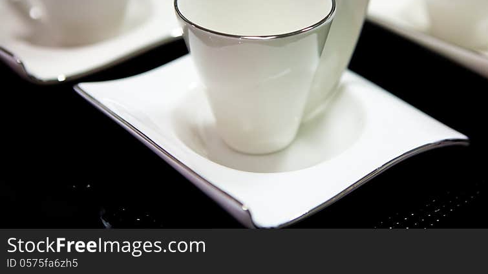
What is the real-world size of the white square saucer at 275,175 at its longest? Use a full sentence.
At full length, the white square saucer at 275,175 measures close to 0.168 metres.

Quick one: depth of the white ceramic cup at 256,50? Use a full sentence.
Looking through the camera, the white ceramic cup at 256,50 is about 0.392 metres away.

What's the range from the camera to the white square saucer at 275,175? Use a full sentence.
The range from the camera to the white square saucer at 275,175 is 0.396 metres.

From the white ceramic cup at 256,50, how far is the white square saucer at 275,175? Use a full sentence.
The direct distance between the white ceramic cup at 256,50 and the white square saucer at 275,175 works out to 0.051 metres.

